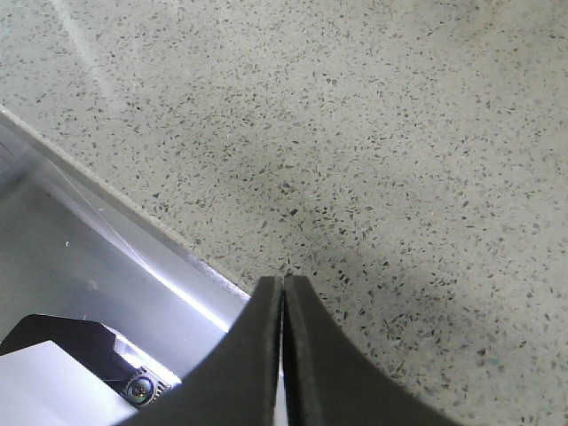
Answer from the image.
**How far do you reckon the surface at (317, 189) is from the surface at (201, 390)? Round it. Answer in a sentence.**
Going straight from the surface at (317, 189) to the surface at (201, 390) covers 15 centimeters.

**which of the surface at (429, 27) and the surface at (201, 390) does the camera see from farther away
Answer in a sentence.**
Seen from the camera, of the surface at (429, 27) and the surface at (201, 390) the further one is the surface at (429, 27).

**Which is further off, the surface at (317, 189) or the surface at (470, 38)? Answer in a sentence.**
For the surface at (317, 189) versus the surface at (470, 38), the deeper object is the surface at (470, 38).

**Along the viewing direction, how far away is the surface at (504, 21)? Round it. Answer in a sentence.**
Looking through the camera, the surface at (504, 21) is about 26 centimeters away.

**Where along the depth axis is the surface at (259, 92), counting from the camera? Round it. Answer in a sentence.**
The surface at (259, 92) sits 24 centimeters from the camera.

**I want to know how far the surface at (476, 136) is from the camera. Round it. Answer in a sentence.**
The surface at (476, 136) lies at roughly 23 centimeters from the camera.

